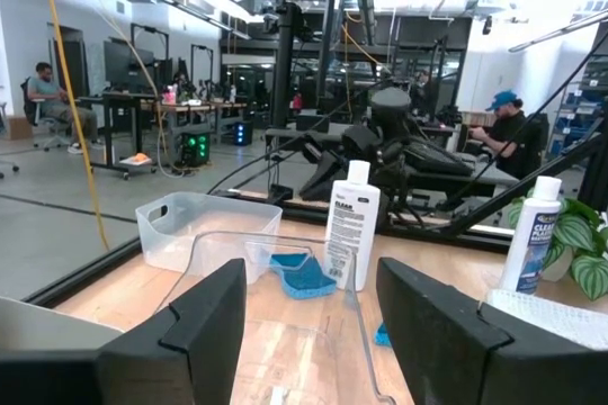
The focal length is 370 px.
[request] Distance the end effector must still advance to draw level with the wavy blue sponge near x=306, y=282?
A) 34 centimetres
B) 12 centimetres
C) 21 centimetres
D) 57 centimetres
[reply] A)
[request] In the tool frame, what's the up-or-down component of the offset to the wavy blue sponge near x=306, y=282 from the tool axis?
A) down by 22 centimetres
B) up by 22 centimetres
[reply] A)
